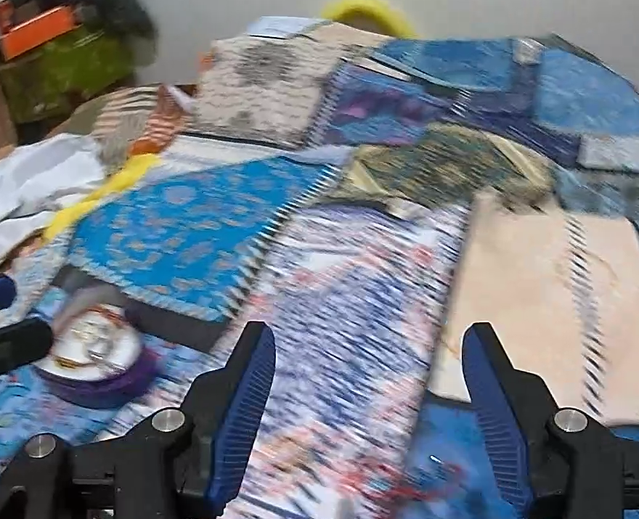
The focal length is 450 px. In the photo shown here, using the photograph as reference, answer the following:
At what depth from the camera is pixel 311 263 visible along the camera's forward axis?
368 mm

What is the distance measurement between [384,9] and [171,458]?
151.4 centimetres

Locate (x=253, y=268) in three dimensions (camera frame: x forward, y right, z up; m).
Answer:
(0.376, -0.056, -0.008)

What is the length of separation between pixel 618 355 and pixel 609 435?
22.6cm

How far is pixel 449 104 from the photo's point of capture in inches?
25.86

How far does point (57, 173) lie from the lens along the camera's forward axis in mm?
878

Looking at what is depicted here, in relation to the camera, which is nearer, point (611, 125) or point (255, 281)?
point (255, 281)

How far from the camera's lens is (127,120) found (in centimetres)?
106.3

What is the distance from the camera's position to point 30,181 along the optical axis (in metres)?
0.839

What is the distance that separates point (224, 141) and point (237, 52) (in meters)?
0.169

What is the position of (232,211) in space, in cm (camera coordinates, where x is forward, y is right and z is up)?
(43.4, -8.5, 4.6)

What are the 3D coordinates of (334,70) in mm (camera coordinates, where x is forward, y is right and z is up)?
(671, 20, 299)

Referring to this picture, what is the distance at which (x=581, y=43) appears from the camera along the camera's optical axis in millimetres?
1167

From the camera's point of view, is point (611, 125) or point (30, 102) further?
point (30, 102)

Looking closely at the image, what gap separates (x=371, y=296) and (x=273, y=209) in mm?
179

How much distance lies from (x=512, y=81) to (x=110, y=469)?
0.775m

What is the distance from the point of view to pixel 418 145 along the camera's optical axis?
19.95 inches

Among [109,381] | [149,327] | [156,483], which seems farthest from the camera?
[149,327]

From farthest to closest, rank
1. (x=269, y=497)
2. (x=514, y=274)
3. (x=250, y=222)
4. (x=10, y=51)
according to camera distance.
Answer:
(x=10, y=51)
(x=250, y=222)
(x=514, y=274)
(x=269, y=497)

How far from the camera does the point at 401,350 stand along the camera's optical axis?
0.870 ft

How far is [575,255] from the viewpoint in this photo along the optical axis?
326mm

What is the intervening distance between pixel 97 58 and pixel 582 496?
1.879 metres

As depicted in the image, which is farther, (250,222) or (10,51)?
(10,51)
